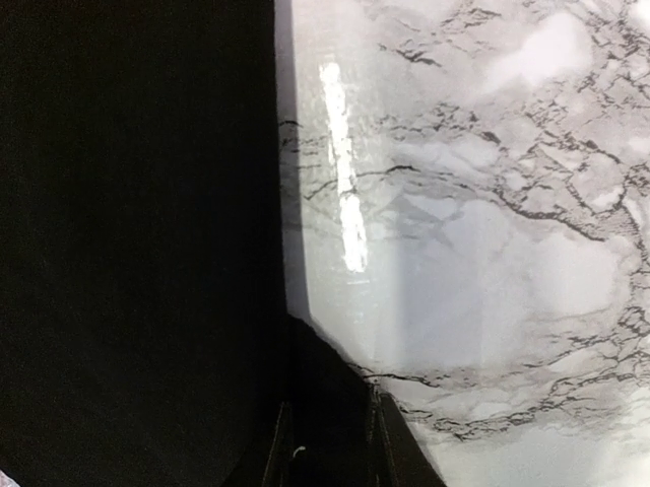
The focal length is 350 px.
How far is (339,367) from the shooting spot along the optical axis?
0.331 ft

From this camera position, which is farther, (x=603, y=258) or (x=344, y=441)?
(x=344, y=441)

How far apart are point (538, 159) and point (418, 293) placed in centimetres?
5.0

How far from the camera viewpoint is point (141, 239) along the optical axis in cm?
10.0

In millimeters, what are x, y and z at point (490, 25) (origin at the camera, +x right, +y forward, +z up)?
(47, 74, 58)

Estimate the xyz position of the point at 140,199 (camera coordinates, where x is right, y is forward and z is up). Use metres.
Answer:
(-0.054, 0.098, 0.013)

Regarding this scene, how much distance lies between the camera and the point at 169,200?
0.096 meters

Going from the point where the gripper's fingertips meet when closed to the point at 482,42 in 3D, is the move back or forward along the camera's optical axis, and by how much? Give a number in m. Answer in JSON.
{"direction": "back", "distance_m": 0.018}

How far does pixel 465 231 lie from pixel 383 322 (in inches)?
1.34

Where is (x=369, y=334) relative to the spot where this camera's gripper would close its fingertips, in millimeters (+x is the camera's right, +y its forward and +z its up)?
(14, 5, 25)

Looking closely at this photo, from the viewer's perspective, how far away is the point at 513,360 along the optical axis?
0.090 meters

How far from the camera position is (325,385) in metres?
0.102

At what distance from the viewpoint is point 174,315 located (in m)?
0.102

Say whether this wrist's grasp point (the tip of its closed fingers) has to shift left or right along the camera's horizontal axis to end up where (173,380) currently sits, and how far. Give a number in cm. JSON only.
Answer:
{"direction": "left", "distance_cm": 5.1}

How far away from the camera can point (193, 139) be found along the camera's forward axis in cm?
9.1

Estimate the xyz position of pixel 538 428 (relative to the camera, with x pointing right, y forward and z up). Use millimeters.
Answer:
(76, 91, -64)

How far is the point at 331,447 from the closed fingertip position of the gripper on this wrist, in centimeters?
2.2

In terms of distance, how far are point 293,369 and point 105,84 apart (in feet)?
0.361

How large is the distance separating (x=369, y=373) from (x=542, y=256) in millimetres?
62

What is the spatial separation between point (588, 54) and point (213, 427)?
16.9 cm

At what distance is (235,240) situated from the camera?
94mm

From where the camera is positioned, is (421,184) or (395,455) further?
(421,184)

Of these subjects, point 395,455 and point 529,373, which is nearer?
point 395,455

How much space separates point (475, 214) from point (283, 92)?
6.1 cm

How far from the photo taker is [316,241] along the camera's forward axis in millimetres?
97
